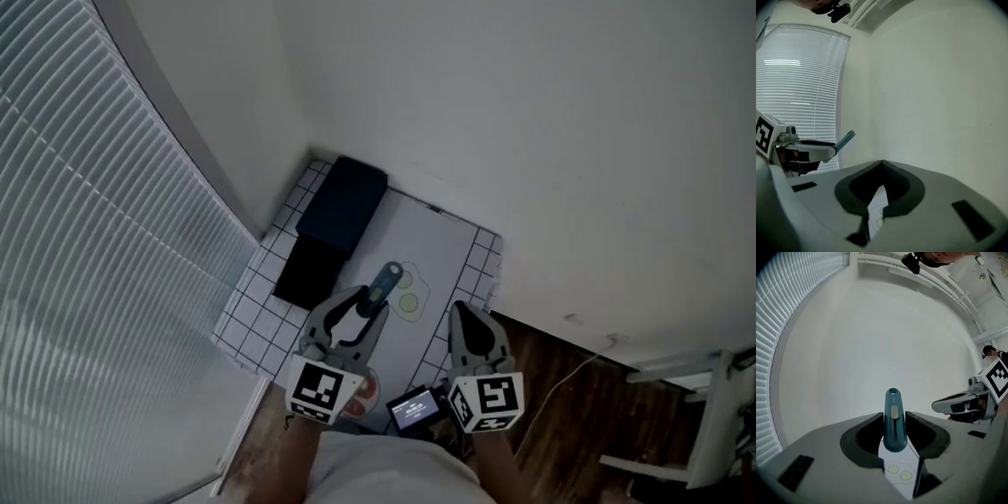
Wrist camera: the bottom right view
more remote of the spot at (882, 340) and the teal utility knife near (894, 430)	The spot at (882, 340).
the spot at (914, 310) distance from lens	595 millimetres.
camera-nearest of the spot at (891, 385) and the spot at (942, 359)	The spot at (891, 385).
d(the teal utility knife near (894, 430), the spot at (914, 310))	1017 millimetres.
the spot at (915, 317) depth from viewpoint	577 millimetres.
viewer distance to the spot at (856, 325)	475 millimetres.
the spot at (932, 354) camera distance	539 millimetres.
